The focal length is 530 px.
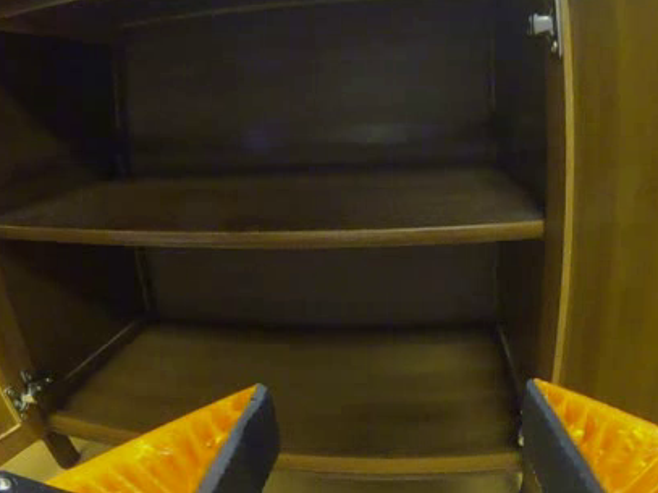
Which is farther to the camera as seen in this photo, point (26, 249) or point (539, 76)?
point (26, 249)

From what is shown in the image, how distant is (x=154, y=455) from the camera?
0.117m

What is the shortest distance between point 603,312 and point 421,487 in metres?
0.378

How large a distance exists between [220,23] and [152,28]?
10.4 cm

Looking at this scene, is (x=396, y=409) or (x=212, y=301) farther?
(x=212, y=301)

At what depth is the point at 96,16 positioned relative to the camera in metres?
0.487

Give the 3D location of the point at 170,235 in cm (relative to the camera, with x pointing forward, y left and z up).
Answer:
(38.8, 12.3, 0.7)

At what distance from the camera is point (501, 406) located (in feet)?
1.733

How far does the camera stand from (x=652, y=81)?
0.600ft

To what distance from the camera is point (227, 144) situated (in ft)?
2.241

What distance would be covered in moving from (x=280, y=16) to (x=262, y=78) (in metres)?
0.097

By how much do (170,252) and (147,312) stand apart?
0.425ft

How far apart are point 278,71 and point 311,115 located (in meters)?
0.080

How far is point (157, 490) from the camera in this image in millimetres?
102

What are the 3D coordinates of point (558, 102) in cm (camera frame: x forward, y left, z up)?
(29.3, -14.6, 10.1)

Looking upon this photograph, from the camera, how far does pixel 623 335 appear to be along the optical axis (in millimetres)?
245

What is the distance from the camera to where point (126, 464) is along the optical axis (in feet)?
0.363

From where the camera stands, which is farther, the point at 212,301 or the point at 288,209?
the point at 212,301

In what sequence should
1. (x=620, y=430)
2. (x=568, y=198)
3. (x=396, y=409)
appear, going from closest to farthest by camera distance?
(x=620, y=430) → (x=568, y=198) → (x=396, y=409)

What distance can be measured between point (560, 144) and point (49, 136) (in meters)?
0.559

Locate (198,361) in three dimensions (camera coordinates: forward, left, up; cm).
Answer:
(68.4, 18.1, -18.3)

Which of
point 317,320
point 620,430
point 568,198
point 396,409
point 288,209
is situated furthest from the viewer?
point 317,320

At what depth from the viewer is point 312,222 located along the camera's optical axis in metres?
0.402
